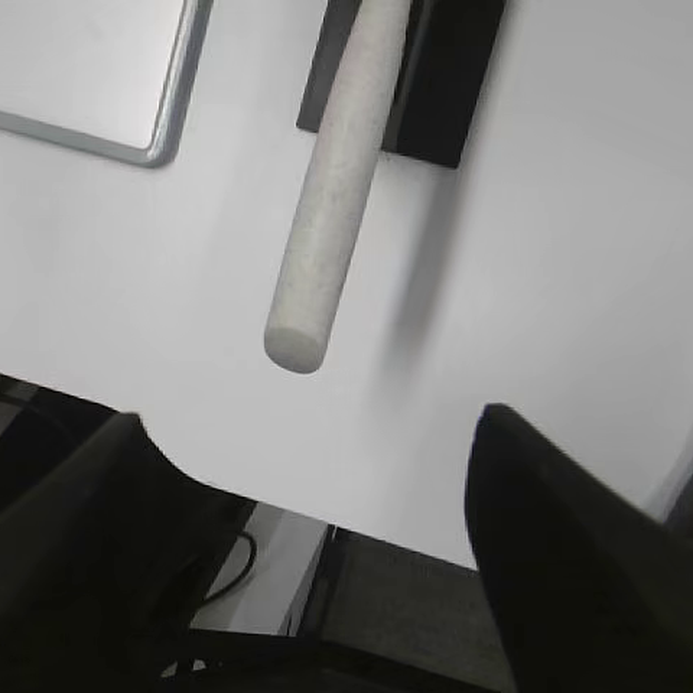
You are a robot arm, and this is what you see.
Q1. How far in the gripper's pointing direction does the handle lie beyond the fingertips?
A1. Estimated 90 millimetres.

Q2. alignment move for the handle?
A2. Move the gripper 10 millimetres right and 33 millimetres up.

